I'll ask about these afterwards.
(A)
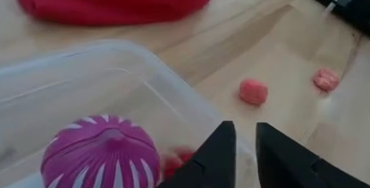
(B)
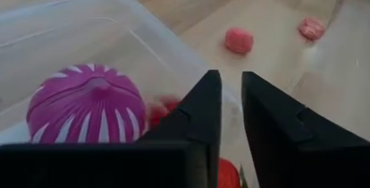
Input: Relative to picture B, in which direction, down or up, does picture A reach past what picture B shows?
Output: Up
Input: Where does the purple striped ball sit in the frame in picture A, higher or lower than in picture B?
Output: Lower
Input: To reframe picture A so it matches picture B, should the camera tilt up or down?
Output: Down
